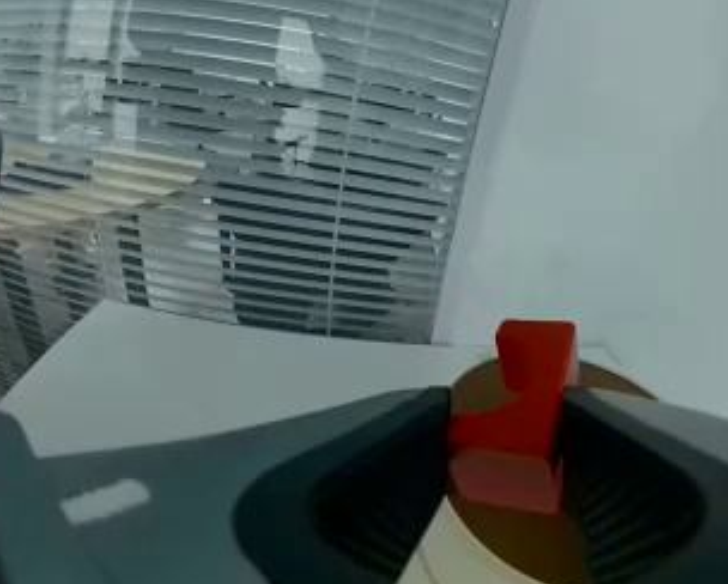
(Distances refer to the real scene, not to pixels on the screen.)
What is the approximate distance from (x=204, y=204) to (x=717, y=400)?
2.332ft

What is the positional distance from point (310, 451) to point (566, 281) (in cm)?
49.7

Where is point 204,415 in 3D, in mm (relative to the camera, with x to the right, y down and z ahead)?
(-176, 135, 416)

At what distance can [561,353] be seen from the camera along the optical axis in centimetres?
11.0

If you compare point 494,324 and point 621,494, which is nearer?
point 621,494

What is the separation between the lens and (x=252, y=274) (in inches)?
21.99

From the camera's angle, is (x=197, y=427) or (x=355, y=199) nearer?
(x=197, y=427)

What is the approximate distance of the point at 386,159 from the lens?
0.459 metres

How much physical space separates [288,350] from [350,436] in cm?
44.7

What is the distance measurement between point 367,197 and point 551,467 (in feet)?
1.423

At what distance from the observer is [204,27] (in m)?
0.399

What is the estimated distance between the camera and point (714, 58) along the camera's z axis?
8.91 inches

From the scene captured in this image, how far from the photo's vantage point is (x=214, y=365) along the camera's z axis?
0.482 m

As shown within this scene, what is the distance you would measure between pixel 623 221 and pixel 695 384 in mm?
248

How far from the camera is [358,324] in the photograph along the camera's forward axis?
1.924ft

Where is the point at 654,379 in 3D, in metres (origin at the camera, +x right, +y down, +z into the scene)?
(0.388, 0.148, 0.404)

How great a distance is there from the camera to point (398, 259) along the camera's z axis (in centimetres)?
52.8

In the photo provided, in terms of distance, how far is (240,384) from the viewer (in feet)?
1.511

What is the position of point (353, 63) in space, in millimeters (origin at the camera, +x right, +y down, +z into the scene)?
(-30, -275, 404)

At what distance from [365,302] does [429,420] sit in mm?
465

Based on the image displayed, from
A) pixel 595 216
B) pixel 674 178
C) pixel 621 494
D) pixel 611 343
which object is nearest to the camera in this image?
pixel 621 494

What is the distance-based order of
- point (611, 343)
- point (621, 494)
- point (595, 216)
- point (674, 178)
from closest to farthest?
point (621, 494) < point (674, 178) < point (595, 216) < point (611, 343)

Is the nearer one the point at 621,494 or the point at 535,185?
the point at 621,494
